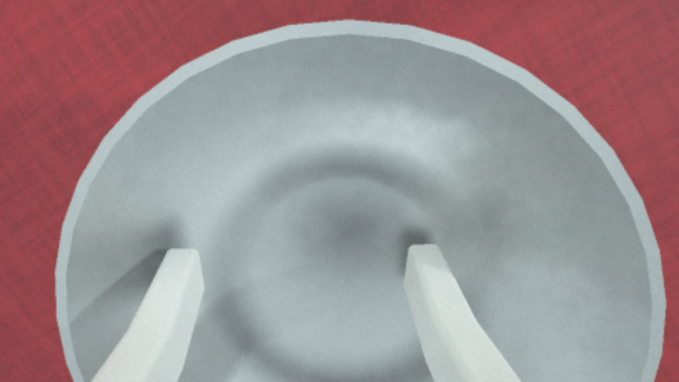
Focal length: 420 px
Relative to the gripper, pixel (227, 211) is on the left.
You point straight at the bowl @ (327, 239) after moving 0.8 cm to the right and 0.3 cm up.
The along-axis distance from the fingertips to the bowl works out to 1.0 cm.
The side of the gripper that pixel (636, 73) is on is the right.
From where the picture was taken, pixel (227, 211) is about 14.1 cm away.
